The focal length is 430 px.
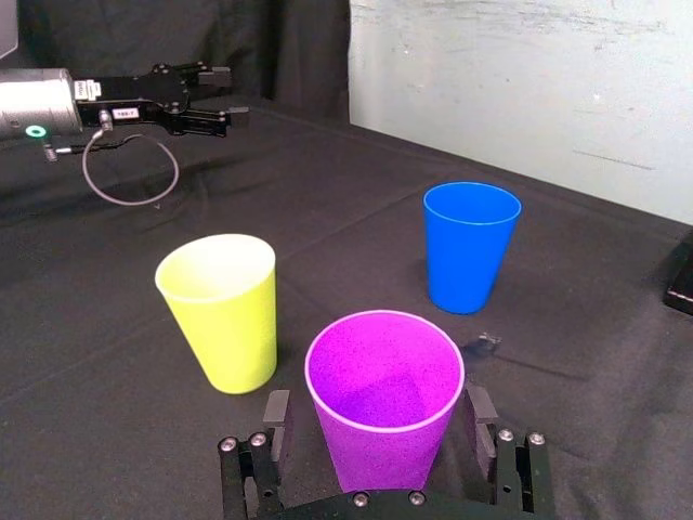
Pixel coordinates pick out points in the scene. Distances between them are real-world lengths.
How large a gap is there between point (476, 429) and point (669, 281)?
282 millimetres

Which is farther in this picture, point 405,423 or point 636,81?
point 636,81

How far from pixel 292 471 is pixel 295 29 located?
887 mm

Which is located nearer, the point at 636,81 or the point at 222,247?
the point at 222,247

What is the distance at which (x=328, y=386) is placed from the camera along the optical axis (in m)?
0.195

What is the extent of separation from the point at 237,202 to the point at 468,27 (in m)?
0.571

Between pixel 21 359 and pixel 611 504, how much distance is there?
36.3cm

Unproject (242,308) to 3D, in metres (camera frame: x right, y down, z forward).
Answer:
(-0.054, 0.021, 0.213)

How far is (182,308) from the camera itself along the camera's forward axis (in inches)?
8.14

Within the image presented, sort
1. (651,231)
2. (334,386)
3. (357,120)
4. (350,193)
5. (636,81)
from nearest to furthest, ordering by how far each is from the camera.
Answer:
(334,386) → (651,231) → (350,193) → (636,81) → (357,120)

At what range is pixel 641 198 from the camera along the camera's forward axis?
657 millimetres

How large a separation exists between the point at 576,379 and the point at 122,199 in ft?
1.592

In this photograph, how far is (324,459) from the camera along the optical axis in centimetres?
22.3

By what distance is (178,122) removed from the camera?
0.399 meters

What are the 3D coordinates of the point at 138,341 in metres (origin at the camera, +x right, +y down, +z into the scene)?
(-0.151, 0.053, 0.300)

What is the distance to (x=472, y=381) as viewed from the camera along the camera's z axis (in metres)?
0.263

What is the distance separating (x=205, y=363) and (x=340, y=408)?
0.087 m

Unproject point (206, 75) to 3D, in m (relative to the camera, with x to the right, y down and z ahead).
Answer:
(-0.153, -0.202, 0.446)

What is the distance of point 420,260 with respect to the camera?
14.76 inches

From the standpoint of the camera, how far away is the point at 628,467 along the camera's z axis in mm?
216

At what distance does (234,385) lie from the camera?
0.252 meters

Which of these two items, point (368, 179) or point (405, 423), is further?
point (368, 179)

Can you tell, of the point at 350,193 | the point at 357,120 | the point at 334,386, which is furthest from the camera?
the point at 357,120
